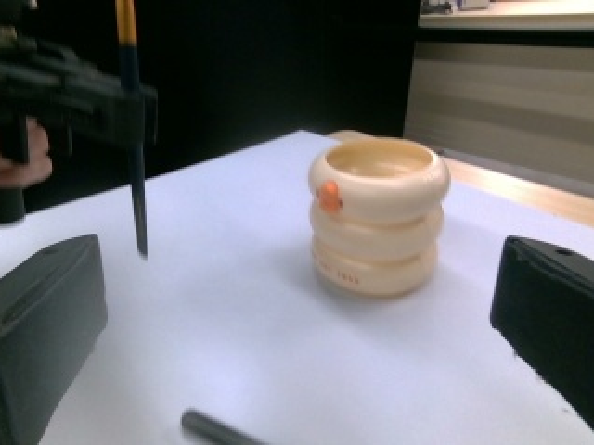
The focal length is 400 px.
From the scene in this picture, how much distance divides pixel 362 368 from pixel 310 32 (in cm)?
100.7

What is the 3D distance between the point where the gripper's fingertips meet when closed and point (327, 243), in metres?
0.203

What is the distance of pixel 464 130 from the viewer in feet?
5.247

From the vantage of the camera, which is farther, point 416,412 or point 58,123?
point 416,412

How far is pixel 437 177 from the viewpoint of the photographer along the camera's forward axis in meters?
0.284

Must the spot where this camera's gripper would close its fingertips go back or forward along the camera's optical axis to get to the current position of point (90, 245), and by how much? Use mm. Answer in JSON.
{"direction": "back", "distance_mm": 37}

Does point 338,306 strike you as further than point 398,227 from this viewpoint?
Yes

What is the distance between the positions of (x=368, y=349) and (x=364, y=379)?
0.99 inches

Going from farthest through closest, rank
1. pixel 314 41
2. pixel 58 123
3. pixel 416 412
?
1. pixel 314 41
2. pixel 416 412
3. pixel 58 123

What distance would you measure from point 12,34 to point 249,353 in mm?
243

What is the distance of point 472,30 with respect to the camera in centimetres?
112.2

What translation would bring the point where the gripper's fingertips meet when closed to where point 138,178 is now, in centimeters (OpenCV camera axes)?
(-8.1, -2.9, 9.0)

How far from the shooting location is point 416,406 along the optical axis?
23.9 cm

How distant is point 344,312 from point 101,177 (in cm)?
67.6

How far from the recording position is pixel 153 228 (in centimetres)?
42.8

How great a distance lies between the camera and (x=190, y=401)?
0.800ft

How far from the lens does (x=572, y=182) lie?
4.555 ft

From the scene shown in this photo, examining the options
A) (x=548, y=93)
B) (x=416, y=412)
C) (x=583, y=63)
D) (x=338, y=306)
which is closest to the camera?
(x=416, y=412)

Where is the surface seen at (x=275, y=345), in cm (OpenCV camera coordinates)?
(-1.5, 8.6, 28.1)

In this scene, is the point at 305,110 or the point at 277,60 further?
the point at 305,110

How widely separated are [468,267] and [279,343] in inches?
6.81

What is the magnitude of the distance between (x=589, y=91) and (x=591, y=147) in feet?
0.551

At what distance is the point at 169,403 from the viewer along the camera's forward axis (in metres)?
0.243

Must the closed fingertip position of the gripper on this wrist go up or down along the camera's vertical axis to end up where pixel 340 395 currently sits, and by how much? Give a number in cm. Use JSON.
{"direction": "down", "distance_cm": 9.8}

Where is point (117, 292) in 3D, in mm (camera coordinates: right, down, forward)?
(-155, 60, 337)

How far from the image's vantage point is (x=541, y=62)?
1331mm

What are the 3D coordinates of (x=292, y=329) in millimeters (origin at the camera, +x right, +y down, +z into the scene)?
(-4, 78, 294)
